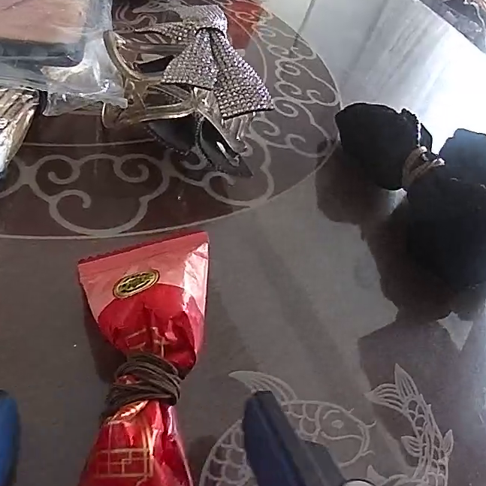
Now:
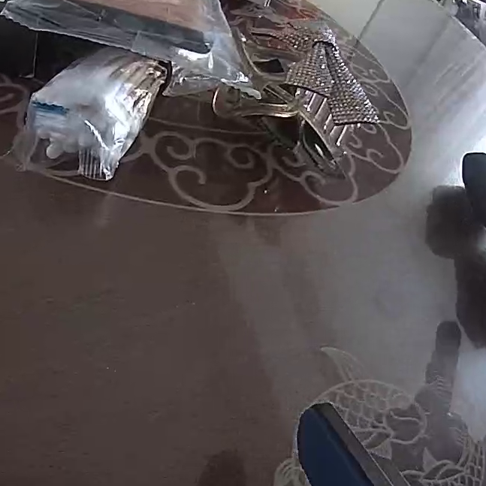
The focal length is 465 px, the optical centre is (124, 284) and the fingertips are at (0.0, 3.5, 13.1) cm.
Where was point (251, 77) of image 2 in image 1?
[124, 83]
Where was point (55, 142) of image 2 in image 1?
out of view
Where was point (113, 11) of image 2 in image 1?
out of view
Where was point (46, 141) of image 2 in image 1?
out of view
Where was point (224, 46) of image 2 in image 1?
[95, 54]
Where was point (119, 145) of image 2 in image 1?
out of view
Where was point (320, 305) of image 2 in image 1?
[233, 323]
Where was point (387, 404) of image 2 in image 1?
[317, 425]
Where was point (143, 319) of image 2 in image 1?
[22, 368]
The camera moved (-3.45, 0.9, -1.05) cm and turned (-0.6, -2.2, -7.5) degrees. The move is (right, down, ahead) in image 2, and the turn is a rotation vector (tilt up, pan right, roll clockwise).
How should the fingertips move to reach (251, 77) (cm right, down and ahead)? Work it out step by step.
In image 1: (124, 83)
Lens distortion: too large to triangulate
Depth ~ 17.0 cm
Right of the camera ~ 5.1 cm
Down from the camera ~ -8.4 cm
Offset = (right, down, depth) - fingertips = (5.1, -8.4, 17.0) - (0.0, 3.5, 13.1) = (5.1, -11.9, 3.9) cm
Between the fingers? no
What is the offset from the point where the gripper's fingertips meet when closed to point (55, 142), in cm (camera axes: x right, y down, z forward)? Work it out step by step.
In image 1: out of view, so can't triangulate
Depth ~ 15.7 cm
Right of the camera ~ -2.4 cm
Down from the camera ~ -5.0 cm
Offset = (right, down, depth) - fingertips = (-2.4, -5.0, 15.7) - (0.0, 3.5, 13.1) = (-2.4, -8.5, 2.6) cm
Between the fingers? no
